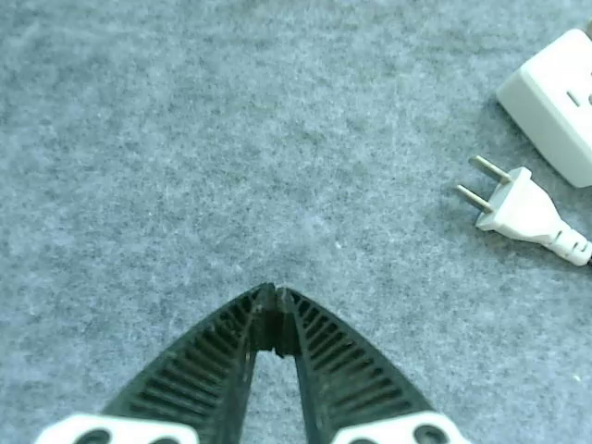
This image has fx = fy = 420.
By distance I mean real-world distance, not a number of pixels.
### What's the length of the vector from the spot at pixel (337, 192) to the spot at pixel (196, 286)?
about 6.0 centimeters

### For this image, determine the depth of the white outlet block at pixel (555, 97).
about 13.8 centimeters

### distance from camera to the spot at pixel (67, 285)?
about 14.3 centimeters

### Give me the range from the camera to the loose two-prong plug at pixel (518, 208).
about 14.0 centimeters

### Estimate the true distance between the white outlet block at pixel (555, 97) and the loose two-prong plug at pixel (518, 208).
about 3.8 centimeters

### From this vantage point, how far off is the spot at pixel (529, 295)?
about 14.8 centimeters

